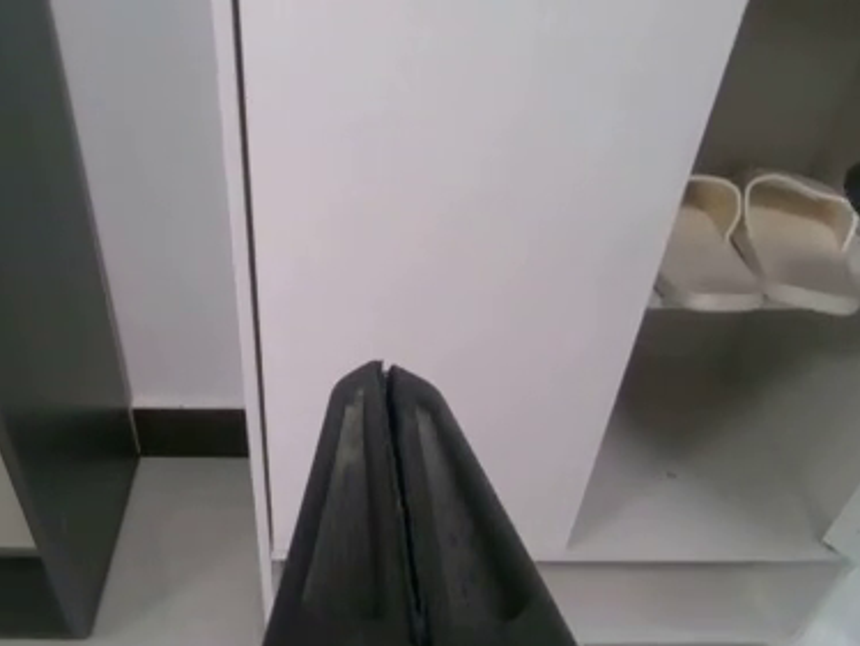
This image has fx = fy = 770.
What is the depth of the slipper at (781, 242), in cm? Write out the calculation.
Real size: about 8.4 cm
Endpoints: (736, 242), (849, 242)
Apparent size = 849 - 736 = 113 px
Depth = focal length * real size / apparent size = 770 * 8.4 / 113 = 57.2 cm
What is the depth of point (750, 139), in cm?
65.6
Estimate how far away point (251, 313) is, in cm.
47.0
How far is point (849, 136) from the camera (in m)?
0.61
